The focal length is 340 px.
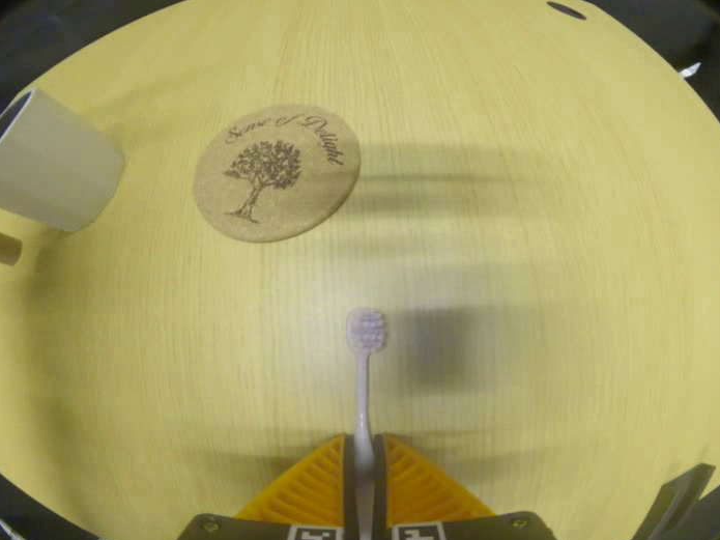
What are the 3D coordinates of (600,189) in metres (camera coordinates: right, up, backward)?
(0.263, 0.108, -0.289)

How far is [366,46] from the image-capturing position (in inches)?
14.12

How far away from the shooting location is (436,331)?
26.7cm

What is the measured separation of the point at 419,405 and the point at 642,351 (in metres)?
0.25

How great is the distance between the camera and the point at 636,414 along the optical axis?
0.23m

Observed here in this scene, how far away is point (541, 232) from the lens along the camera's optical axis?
28.1cm

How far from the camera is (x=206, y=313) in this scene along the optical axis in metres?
0.29

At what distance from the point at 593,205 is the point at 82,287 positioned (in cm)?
59.8

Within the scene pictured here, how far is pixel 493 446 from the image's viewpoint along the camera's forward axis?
23.6 centimetres

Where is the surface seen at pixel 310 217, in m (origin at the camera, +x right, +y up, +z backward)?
(-0.044, 0.054, -0.293)

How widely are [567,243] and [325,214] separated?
0.762 feet

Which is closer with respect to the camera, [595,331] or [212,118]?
[595,331]

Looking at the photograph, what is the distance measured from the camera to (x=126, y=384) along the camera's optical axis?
0.27 meters

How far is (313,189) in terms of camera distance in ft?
0.97

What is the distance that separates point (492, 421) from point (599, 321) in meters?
0.15

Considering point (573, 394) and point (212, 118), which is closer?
point (573, 394)

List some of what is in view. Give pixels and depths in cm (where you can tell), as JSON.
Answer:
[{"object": "table", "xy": [529, 226], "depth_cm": 28.3}, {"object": "white cup", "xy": [41, 163]}, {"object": "round cork coaster", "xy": [277, 172]}, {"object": "white toothbrush", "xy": [363, 346]}]
